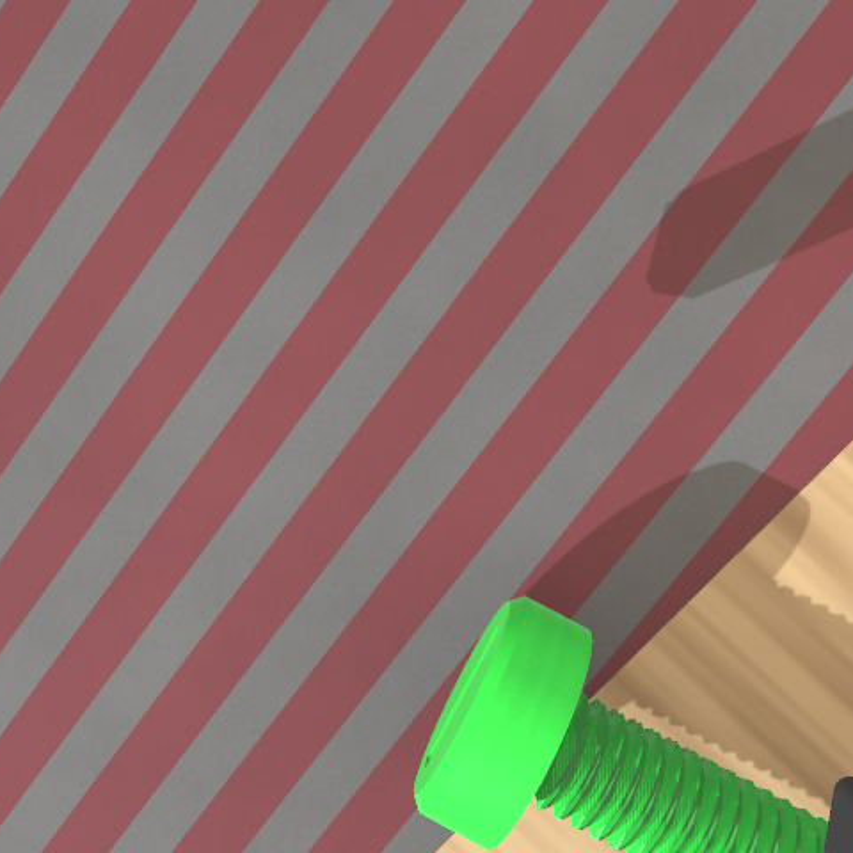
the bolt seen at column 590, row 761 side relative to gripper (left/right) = right
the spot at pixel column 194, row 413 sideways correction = left: 3.2 centimeters
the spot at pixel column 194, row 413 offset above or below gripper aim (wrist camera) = up: 2.1 centimeters
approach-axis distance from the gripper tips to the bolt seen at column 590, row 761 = 4.0 centimeters
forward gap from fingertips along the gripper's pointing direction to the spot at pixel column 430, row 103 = 9.4 centimeters
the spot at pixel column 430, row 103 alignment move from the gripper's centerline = right: 1.1 centimeters / up: 7.6 centimeters
